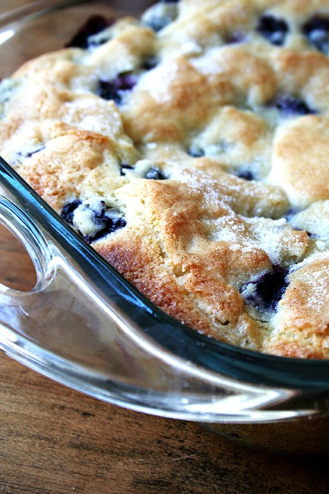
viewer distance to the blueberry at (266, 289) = 24 cm
